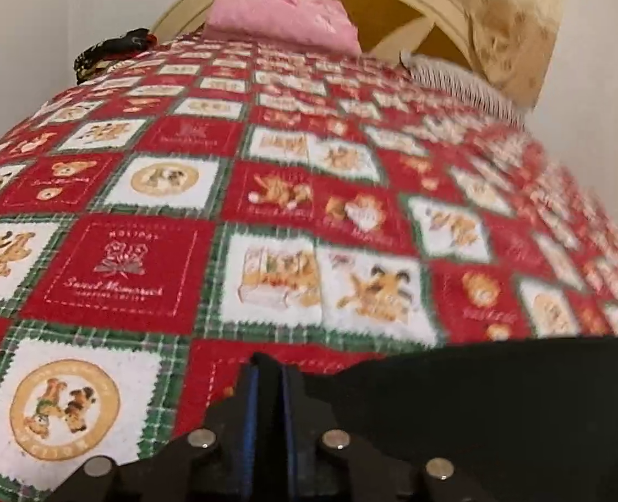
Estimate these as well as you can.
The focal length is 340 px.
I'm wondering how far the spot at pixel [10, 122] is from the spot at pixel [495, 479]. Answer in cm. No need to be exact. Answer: Roughly 166 cm in a straight line.
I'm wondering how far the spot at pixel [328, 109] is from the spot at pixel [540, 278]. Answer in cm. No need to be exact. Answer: Roughly 38 cm in a straight line.
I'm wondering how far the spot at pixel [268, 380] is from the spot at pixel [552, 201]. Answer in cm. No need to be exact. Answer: Roughly 64 cm in a straight line.
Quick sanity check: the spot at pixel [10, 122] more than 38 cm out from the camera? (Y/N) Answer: Y
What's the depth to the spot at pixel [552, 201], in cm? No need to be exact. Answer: Depth: 52 cm.
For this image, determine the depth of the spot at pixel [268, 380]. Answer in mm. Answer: Around 134 mm.
